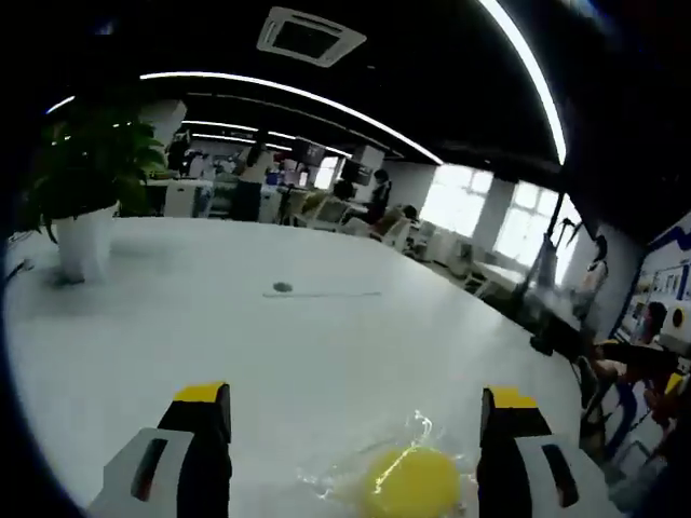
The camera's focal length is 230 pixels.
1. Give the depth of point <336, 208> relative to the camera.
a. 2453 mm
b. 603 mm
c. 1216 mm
a
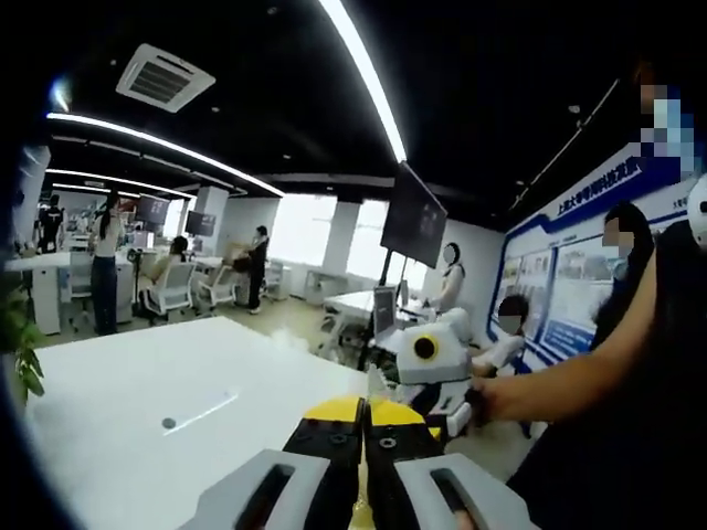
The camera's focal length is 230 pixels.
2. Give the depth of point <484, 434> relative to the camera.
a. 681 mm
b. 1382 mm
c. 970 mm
b
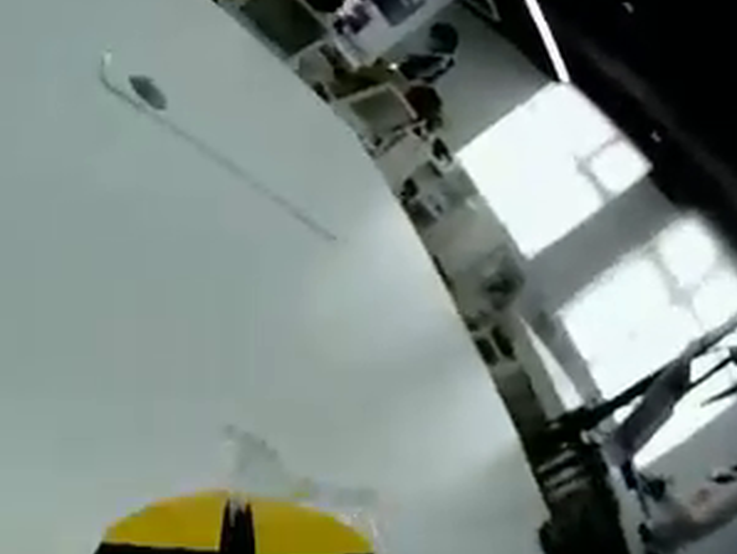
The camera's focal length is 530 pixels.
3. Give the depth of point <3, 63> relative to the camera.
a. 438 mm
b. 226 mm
b
